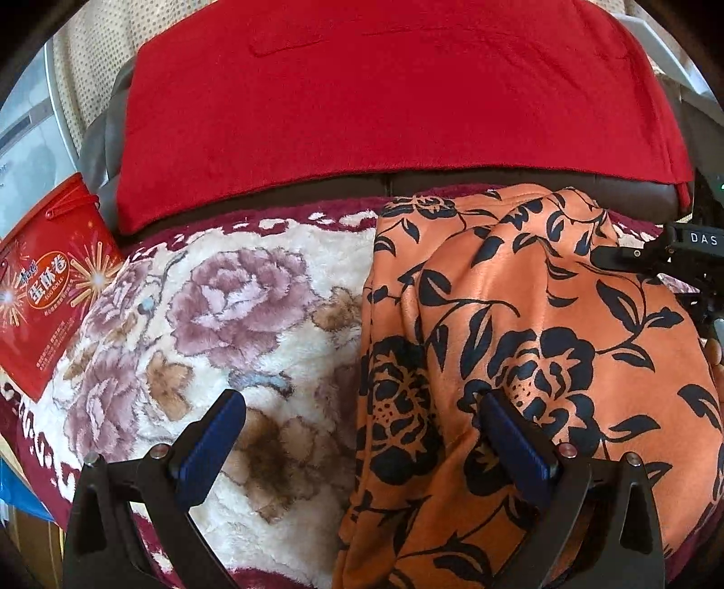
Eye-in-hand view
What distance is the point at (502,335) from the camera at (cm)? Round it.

11

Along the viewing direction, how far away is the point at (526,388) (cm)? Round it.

9

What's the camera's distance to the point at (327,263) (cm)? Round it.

25

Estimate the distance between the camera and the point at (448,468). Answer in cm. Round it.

9

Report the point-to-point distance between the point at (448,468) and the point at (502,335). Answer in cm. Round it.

6

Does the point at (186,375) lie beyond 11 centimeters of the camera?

Yes.

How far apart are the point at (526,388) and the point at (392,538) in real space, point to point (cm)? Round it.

8

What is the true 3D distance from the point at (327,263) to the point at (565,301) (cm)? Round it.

20

